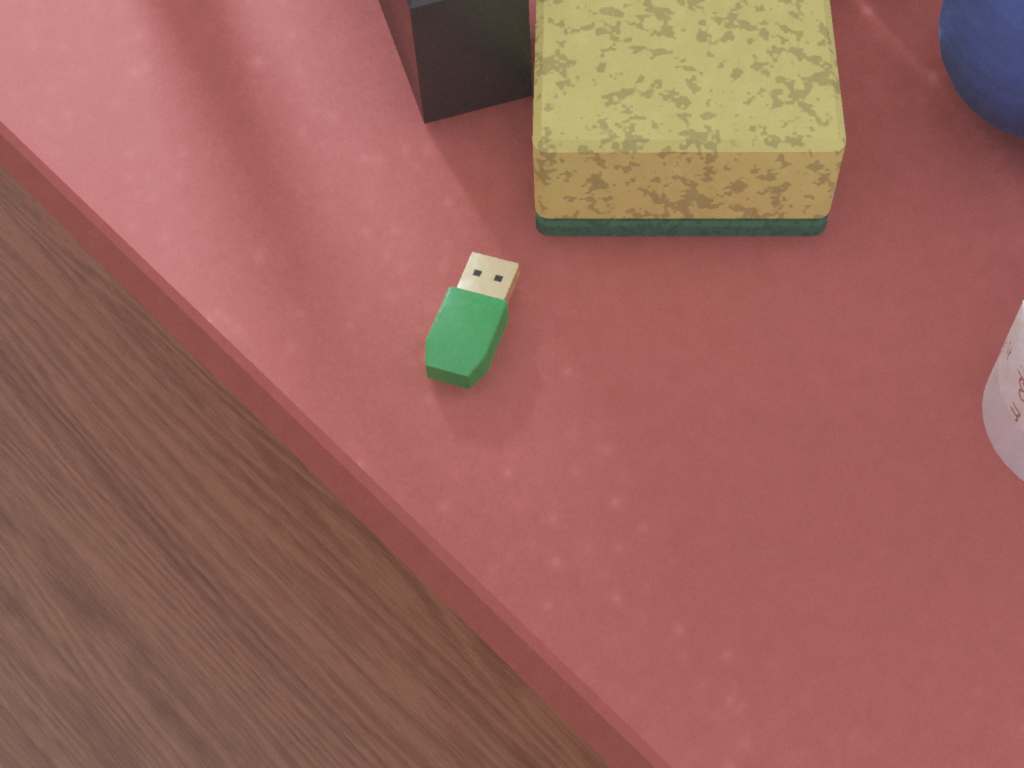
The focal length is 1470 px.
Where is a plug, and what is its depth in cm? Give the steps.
Location: (471, 322)
Edges: (440, 307), (502, 332)
Size in pixels = √((502 - 440)² + (332 - 307)²) = 67 px
True size ≈ 1.6 cm
Depth = focal length × true size / size in pixels = 1470 × 1.6 / 67 = 35.1 cm
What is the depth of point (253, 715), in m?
0.955
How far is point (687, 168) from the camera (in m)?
0.336
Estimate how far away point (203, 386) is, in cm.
108.8
